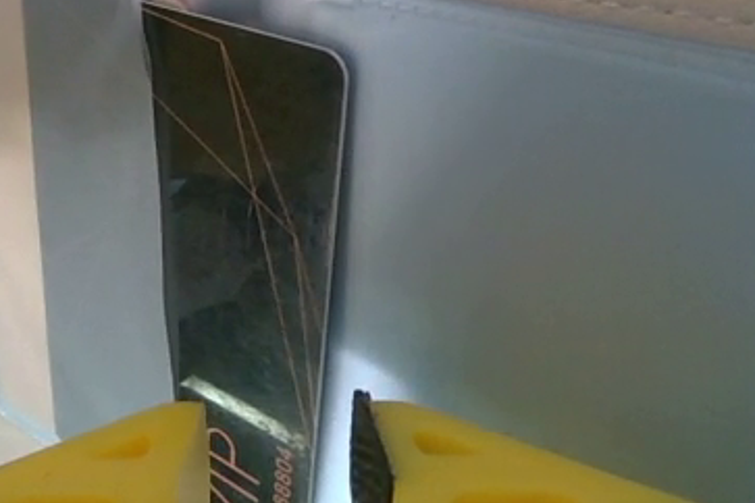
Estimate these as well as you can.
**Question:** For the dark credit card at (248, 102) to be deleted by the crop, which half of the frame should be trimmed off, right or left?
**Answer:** Left.

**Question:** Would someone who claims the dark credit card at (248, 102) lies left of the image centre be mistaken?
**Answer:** No.

